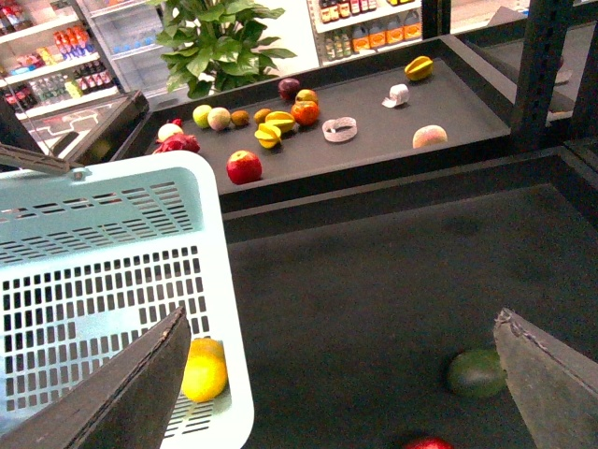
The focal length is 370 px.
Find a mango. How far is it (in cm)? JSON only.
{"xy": [206, 369], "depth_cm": 42.3}
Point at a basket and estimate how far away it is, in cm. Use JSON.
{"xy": [112, 244], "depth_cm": 51.0}
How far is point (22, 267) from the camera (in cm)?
50.7
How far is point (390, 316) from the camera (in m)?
0.635
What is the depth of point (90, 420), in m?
0.062
